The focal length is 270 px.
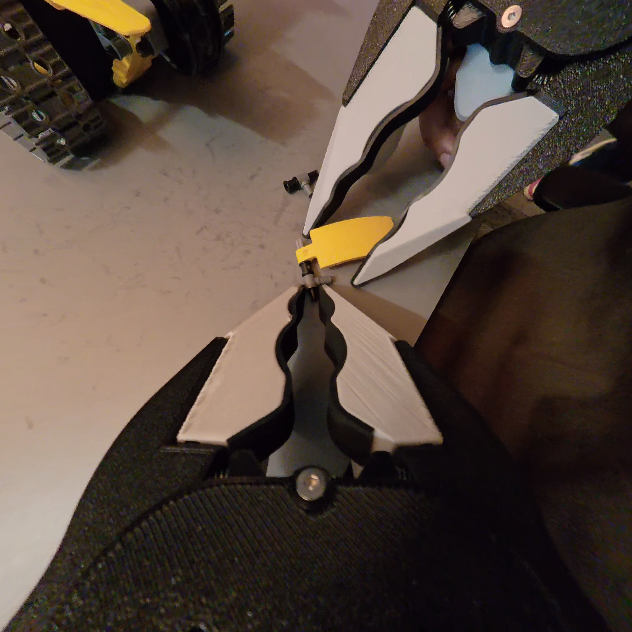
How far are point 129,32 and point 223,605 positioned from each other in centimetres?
17.0

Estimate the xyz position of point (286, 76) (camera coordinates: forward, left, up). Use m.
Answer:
(0.200, 0.022, 0.181)

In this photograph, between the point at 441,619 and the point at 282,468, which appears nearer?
the point at 441,619

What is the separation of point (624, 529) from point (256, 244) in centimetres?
19.5

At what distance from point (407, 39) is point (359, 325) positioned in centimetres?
11.8

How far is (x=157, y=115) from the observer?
0.177 m

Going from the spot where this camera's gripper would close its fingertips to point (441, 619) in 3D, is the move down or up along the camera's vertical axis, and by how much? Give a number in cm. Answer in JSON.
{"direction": "down", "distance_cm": 5.7}

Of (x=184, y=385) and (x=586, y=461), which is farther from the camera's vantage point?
(x=586, y=461)

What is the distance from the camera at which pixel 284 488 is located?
5.1 centimetres

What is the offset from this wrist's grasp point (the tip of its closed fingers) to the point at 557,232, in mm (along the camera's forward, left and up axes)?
(25, -162, 41)

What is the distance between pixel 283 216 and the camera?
168 millimetres

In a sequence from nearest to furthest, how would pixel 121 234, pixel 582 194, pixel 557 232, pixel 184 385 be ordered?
pixel 184 385, pixel 121 234, pixel 557 232, pixel 582 194

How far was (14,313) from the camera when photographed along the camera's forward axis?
134 mm

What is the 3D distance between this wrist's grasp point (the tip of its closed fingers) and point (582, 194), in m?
0.371

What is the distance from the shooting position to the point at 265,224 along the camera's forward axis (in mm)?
164

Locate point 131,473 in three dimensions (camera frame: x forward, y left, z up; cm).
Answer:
(5.7, 4.0, -3.4)

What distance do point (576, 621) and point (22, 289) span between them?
8.78 inches

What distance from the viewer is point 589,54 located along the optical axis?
0.284 ft

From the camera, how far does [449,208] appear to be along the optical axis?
11.7 centimetres

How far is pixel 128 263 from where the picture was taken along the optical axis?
148mm

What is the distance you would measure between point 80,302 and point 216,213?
87 millimetres

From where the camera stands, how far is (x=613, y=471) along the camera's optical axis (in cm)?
10.0

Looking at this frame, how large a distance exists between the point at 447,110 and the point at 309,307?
0.135 m

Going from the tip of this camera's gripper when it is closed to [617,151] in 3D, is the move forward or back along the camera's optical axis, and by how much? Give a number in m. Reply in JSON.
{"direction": "forward", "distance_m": 0.676}

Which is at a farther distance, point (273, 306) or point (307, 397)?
point (307, 397)

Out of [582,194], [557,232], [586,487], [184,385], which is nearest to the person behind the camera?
[184,385]

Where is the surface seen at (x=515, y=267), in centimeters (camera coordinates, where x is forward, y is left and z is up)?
(17.5, -13.1, 3.2)
